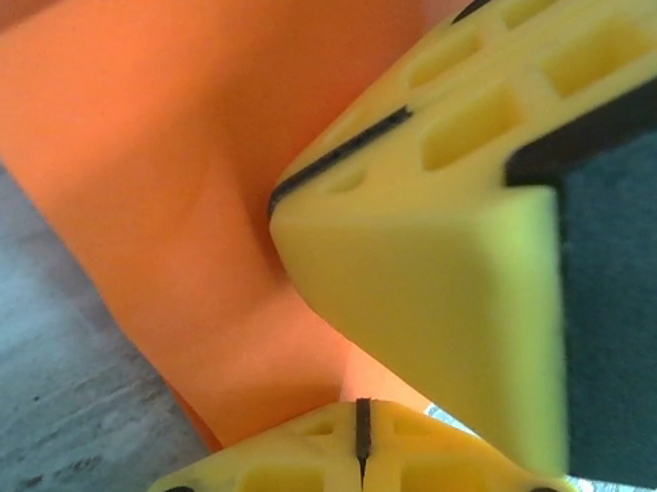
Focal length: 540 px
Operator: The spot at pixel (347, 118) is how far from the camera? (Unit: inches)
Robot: 2.8 in
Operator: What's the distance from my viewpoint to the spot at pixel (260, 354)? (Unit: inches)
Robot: 3.3 in
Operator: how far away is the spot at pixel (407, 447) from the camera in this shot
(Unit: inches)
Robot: 2.8 in
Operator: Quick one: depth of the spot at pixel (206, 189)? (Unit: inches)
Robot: 3.0 in
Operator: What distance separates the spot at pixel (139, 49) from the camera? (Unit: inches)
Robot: 2.7 in
